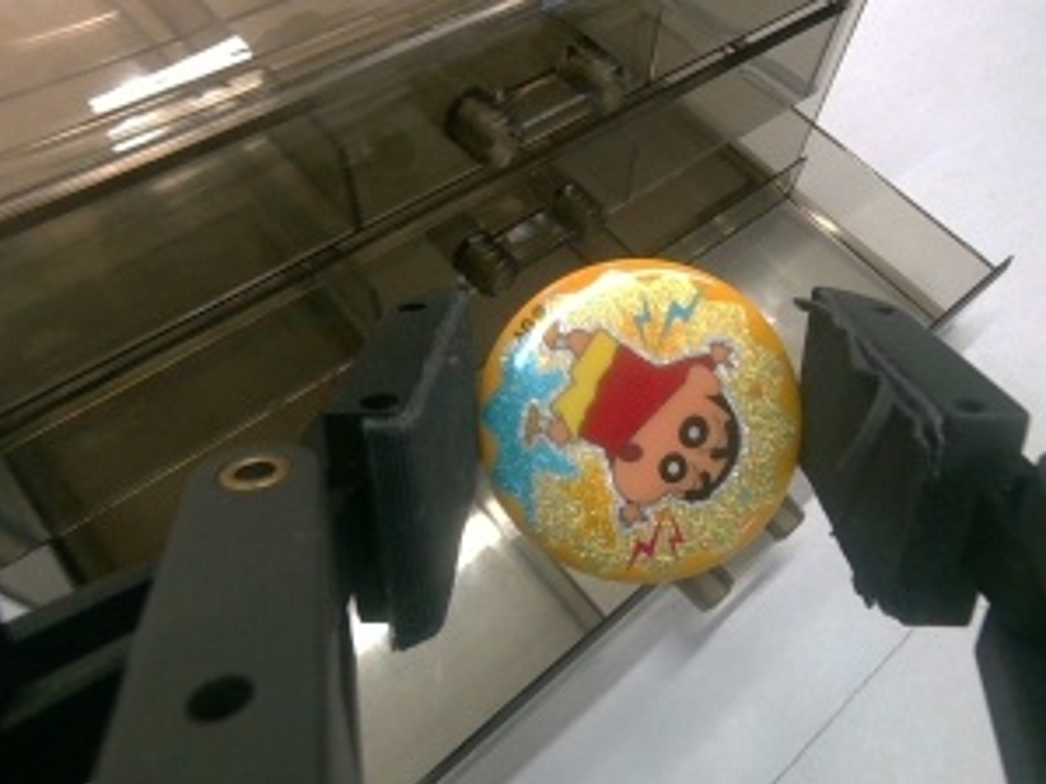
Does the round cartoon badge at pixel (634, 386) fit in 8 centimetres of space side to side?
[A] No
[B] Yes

[B] Yes

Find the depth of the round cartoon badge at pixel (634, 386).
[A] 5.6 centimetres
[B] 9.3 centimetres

[B] 9.3 centimetres

